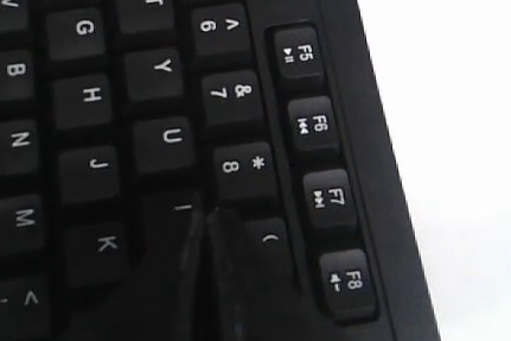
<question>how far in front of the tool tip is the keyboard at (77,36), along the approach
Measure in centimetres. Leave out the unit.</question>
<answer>5.1</answer>
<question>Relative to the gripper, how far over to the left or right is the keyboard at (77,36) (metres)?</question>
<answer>left: 0.032</answer>
